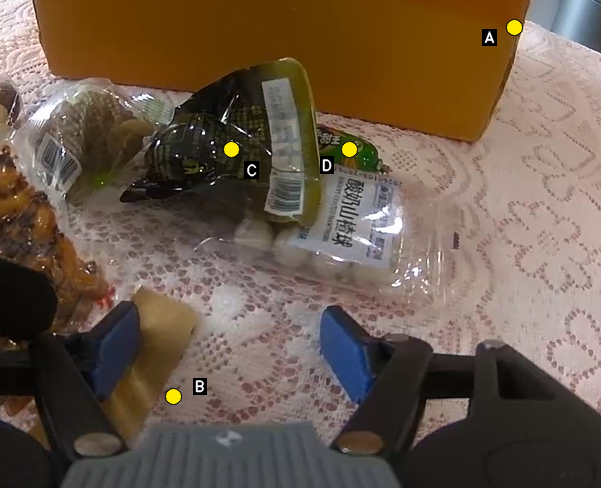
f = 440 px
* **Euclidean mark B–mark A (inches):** 9.2
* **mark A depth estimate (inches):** 7.7
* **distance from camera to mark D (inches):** 8.2
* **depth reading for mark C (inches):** 7.4
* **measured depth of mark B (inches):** 5.6
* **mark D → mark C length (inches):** 2.3
